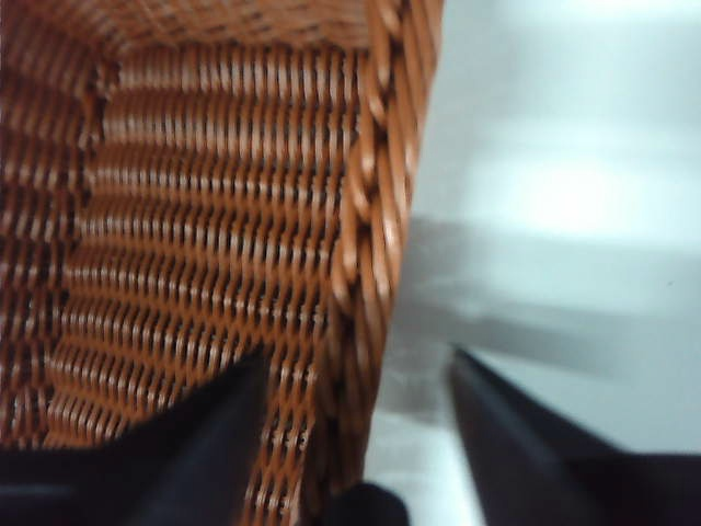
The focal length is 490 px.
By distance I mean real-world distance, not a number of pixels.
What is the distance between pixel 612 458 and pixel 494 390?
36mm

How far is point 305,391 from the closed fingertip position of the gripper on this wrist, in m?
0.062

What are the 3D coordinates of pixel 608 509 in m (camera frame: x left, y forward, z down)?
(-0.033, 0.065, 0.033)

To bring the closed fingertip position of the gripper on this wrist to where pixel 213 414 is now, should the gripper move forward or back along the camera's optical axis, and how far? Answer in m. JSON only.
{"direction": "back", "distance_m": 0.032}

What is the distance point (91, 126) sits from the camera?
0.221 metres

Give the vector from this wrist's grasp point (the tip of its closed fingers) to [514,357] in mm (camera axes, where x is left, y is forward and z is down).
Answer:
(-50, 39, 2)

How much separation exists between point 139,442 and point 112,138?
0.178m

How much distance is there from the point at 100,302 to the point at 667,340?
0.212m

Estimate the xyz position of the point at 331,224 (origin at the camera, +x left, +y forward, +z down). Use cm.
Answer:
(1.0, 17.9, -1.4)

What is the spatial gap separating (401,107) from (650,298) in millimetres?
96

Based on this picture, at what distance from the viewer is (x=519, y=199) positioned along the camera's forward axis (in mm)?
163

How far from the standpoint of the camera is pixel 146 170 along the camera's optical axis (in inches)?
8.26

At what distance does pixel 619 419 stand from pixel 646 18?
0.123m

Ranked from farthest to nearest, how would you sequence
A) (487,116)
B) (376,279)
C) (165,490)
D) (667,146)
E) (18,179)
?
1. (18,179)
2. (487,116)
3. (667,146)
4. (376,279)
5. (165,490)

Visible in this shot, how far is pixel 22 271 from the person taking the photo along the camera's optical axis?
20.7 cm

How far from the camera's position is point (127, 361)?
0.202 metres

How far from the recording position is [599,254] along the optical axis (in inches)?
6.06

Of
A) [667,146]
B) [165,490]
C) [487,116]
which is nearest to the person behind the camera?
[165,490]

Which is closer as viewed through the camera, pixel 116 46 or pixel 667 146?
pixel 667 146

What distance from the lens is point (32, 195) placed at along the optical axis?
207 millimetres

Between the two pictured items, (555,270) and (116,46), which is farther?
(116,46)

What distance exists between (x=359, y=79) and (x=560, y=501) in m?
0.148

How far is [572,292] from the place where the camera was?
0.513 ft

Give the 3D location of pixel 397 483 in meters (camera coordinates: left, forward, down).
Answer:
(-0.013, 0.174, 0.078)

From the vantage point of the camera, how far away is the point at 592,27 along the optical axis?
0.158 meters

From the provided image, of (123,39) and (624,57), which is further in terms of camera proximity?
(123,39)

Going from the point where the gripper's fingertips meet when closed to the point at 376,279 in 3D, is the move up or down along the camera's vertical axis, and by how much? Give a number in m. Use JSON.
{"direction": "up", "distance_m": 0.025}
